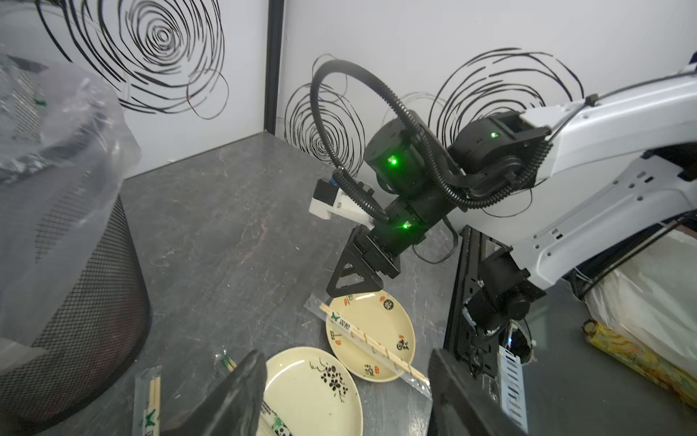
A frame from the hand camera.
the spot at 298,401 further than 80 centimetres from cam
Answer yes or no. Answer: no
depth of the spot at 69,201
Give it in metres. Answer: 0.16 metres
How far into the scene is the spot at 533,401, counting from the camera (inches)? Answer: 15 inches
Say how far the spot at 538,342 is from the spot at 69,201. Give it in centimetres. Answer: 69 centimetres
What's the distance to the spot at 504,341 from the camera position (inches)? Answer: 18 inches
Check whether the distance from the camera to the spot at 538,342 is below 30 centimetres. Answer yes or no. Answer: no
